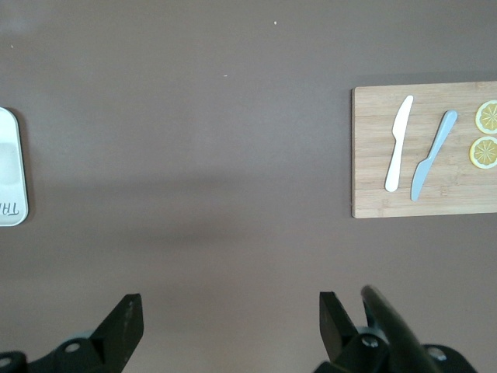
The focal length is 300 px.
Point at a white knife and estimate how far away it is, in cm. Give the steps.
Position in the image: (399, 127)
Opposite edges: (389, 191), (405, 98)
Size in pixels = √((405 − 389)² + (191 − 98)²) = 94 px
Actual size ≈ 17.0 cm
Depth = focal length × actual size / size in pixels = 300 × 17.0 / 94 = 54.3 cm
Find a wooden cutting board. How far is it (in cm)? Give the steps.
Position in the image: (456, 188)
Opposite edges: (424, 84), (424, 214)
Size in pixels = 214 − 84 = 130 px
Actual size ≈ 23.8 cm
Depth = focal length × actual size / size in pixels = 300 × 23.8 / 130 = 54.9 cm
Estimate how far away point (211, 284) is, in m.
0.590
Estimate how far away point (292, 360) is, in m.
0.611
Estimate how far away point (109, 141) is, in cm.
55.4
